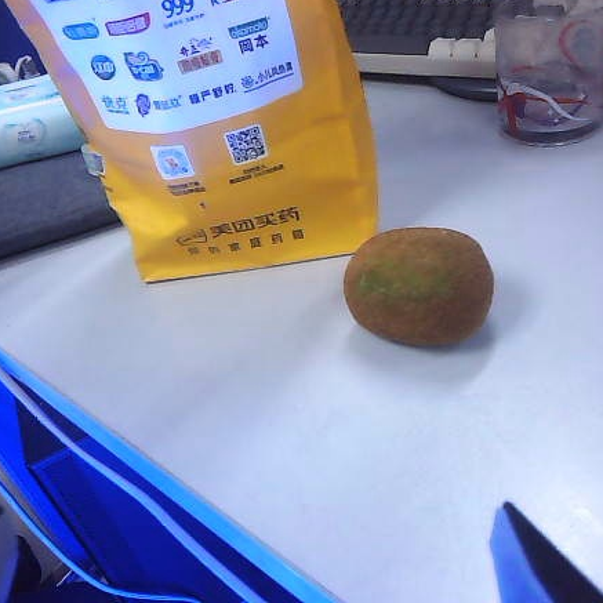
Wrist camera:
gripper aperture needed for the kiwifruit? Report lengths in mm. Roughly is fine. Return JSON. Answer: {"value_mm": 71}
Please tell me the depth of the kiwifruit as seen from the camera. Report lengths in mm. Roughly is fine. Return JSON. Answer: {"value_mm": 281}
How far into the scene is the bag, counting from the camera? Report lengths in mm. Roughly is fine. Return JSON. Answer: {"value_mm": 306}
